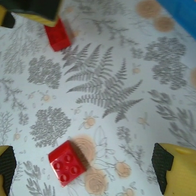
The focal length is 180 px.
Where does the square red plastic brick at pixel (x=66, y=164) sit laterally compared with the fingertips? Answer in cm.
left 2.0
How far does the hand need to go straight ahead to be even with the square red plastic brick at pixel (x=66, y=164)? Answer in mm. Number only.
94
